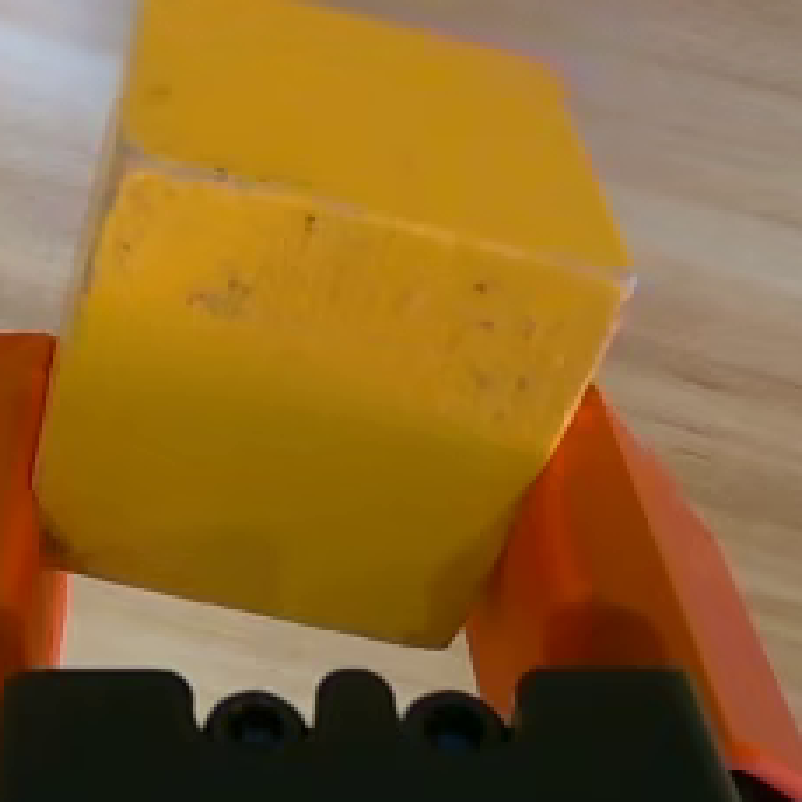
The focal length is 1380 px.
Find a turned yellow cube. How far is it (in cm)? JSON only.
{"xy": [351, 292], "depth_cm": 10.7}
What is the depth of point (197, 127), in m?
0.11
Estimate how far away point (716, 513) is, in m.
0.22
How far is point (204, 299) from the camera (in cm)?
10.7
